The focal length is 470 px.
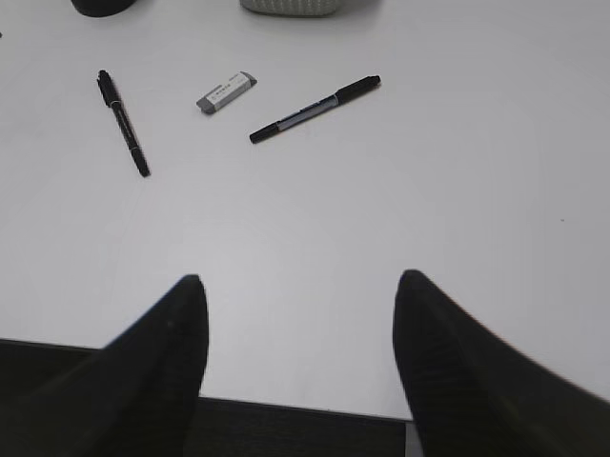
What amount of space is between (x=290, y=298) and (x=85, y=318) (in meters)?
0.15

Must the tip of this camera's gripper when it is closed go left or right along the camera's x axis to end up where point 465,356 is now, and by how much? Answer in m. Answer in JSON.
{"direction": "right", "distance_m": 0.028}

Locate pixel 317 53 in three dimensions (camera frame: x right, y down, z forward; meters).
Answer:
(0.011, -0.161, 0.478)

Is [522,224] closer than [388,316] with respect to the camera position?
No

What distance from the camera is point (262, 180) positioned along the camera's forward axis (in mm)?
402

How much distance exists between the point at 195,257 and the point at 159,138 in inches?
5.14

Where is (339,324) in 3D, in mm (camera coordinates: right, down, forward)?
(24, 81, 336)

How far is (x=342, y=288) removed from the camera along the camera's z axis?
35.0 cm

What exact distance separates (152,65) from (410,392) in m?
0.46

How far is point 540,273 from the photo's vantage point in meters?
0.35

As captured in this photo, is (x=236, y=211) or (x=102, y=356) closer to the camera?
(x=102, y=356)

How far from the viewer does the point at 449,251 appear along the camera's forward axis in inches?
14.17

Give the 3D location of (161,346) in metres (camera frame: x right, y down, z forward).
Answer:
(-0.027, 0.025, 0.086)

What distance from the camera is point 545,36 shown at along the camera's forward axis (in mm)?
472

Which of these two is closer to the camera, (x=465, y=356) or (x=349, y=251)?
(x=465, y=356)

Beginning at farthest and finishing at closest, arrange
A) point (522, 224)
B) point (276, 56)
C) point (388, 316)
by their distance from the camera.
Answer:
1. point (276, 56)
2. point (522, 224)
3. point (388, 316)

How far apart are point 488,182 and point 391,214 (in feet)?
0.29

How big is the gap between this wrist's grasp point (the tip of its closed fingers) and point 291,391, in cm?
21.7

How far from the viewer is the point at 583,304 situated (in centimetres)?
33.5

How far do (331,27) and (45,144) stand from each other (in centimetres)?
30.5

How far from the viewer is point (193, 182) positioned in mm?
405

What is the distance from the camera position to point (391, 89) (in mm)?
448

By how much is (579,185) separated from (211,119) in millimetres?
323

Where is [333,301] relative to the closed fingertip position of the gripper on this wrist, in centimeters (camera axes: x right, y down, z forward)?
(2.1, 4.1, 22.4)

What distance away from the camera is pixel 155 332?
88mm

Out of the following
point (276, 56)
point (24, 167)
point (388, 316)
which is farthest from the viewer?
point (276, 56)

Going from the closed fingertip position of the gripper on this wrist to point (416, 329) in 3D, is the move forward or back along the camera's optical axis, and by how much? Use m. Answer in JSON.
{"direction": "back", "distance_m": 0.019}
